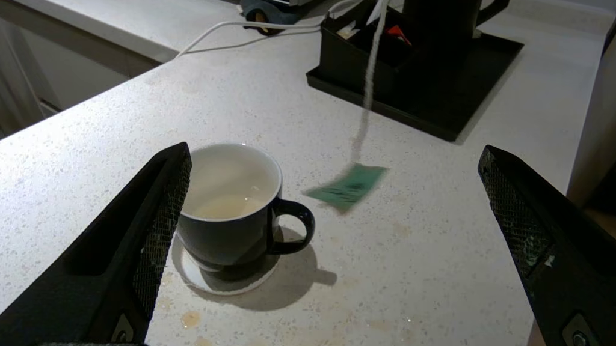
Q: The black tray seen at (429, 117) closer than the surface at (310, 332)?
A: No
B: Yes
A: A: No
Q: Tell me how far it is between the cup seen at (231, 207) and the surface at (17, 40).
A: 118.6 cm
B: 254.1 cm
A: A: 118.6 cm
Q: What distance separates the surface at (505, 106) from the camera?
A: 56.1 cm
B: 29.6 cm
C: 106.4 cm
D: 201.7 cm
A: A: 56.1 cm
Q: Estimate how far from the lens the cup seen at (231, 207) is.
A: 8.4 cm
B: 29.4 cm
C: 15.7 cm
A: B: 29.4 cm
